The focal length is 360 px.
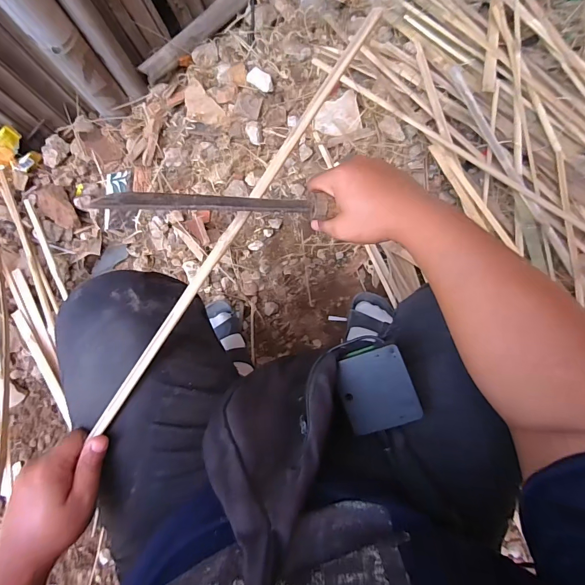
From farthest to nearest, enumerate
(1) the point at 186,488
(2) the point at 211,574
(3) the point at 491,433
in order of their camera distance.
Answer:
(1) the point at 186,488
(3) the point at 491,433
(2) the point at 211,574

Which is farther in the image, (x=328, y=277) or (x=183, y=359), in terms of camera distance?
(x=328, y=277)

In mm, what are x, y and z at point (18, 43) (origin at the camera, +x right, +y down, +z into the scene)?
(-520, -472, 663)

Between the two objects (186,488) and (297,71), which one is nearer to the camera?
(186,488)

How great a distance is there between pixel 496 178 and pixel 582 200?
0.168m

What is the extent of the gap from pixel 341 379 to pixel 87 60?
77.7cm

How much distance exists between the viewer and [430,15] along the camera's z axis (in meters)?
0.815

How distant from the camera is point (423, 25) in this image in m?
0.811

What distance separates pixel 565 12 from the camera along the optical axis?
81.6cm

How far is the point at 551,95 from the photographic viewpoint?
76.3 centimetres

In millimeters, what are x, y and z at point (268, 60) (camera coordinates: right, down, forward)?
(-56, -539, 821)

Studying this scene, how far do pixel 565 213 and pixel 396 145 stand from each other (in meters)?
0.375

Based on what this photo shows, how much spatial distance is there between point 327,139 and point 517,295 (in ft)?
2.128

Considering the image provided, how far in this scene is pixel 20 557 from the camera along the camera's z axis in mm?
322

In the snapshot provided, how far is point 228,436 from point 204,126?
0.702 m

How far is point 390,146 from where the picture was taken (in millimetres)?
831

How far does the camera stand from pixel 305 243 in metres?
0.831

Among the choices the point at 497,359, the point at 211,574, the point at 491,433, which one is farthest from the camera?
the point at 491,433

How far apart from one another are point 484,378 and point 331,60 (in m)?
0.815

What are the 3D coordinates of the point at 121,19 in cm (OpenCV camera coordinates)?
(-34.7, -55.5, 71.1)

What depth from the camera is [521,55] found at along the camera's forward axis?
758 millimetres

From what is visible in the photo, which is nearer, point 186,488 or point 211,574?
point 211,574

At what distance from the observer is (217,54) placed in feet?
2.657
